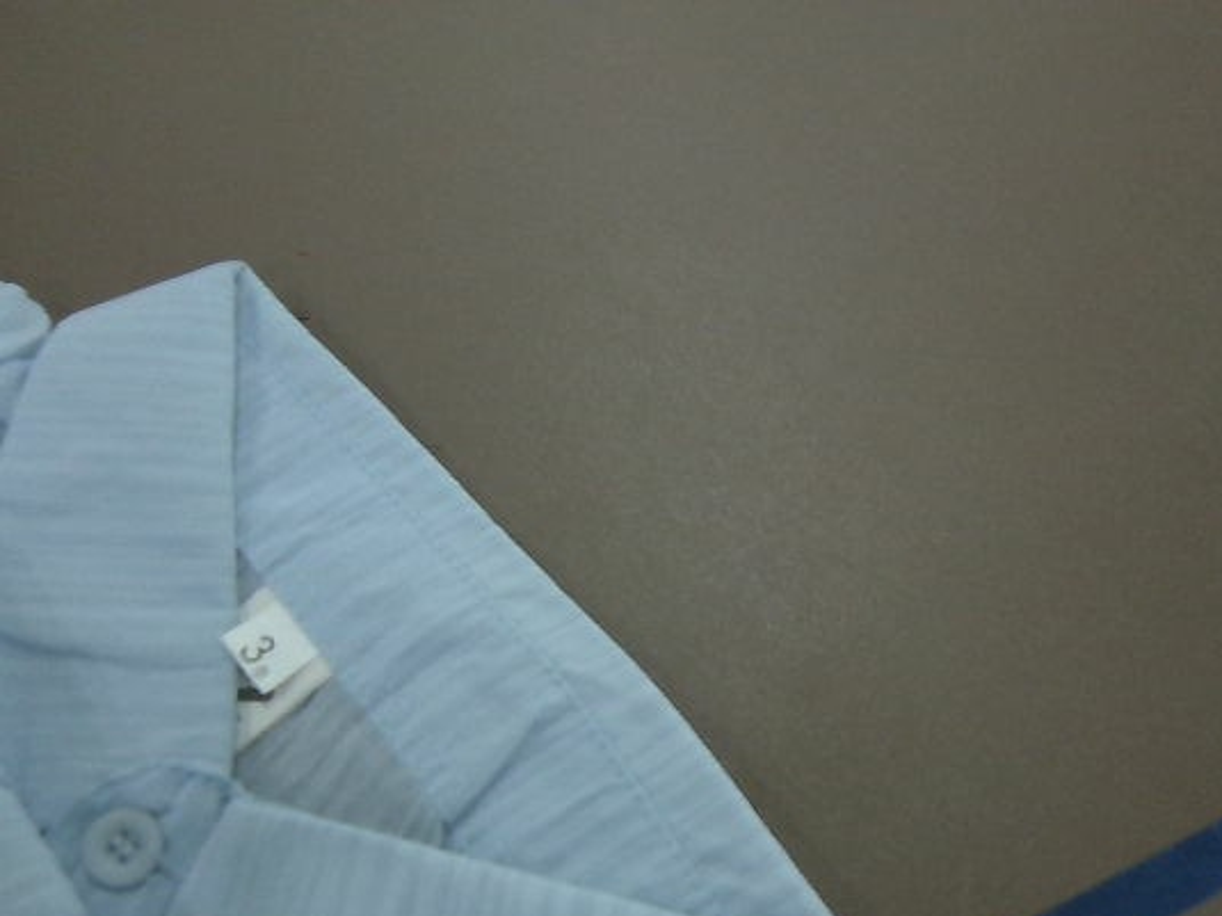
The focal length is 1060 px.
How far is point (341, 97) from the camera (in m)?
0.283
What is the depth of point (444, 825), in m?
0.173
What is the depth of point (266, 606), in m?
0.198
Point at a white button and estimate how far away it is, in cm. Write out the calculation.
Position in the image: (124, 839)
Endpoints: (83, 848), (161, 848)
Span in pixels = 161 - 83 = 78 px
Physical span ≈ 1.3 cm
Depth = focal length · physical span / span in pixels = 1060 · 1.3 / 78 = 17.7 cm
